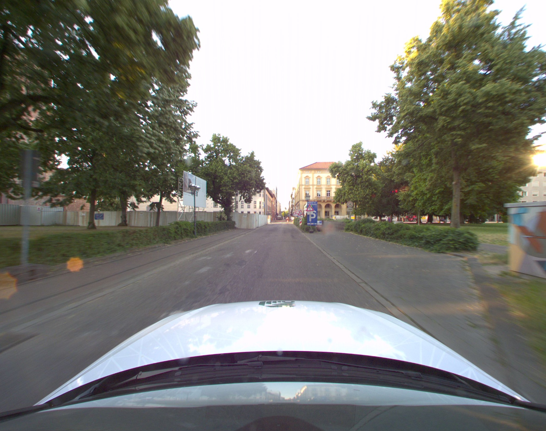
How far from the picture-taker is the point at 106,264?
6.85 meters

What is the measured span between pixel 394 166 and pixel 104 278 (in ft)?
59.0

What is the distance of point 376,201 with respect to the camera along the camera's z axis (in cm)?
3680

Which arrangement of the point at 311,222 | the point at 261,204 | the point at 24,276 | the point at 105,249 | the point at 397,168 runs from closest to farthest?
1. the point at 24,276
2. the point at 105,249
3. the point at 397,168
4. the point at 311,222
5. the point at 261,204

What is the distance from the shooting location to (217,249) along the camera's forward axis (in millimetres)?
11402

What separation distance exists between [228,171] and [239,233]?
6.53m

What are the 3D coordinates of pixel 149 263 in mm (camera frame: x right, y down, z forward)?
(-4080, 1557, 7262)

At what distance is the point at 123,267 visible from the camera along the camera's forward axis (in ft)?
21.3

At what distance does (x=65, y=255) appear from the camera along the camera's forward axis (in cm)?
670

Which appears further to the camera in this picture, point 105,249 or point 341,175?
point 341,175

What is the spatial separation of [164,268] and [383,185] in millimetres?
41297

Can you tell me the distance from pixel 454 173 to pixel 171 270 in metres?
17.7

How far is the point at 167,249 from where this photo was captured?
10040 millimetres

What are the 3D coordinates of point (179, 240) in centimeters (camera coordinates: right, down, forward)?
(-571, 154, 1345)

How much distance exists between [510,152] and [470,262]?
29.2ft

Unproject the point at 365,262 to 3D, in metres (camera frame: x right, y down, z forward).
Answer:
(3.16, 1.57, 7.47)

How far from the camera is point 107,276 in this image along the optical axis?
559cm

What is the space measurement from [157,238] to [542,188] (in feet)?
358

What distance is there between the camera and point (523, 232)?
4.91 metres

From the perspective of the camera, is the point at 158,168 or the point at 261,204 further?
the point at 261,204

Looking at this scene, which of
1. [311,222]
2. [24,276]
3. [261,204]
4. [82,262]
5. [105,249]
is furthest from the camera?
[261,204]

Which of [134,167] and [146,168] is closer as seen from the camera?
[146,168]

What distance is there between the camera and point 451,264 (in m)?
6.73
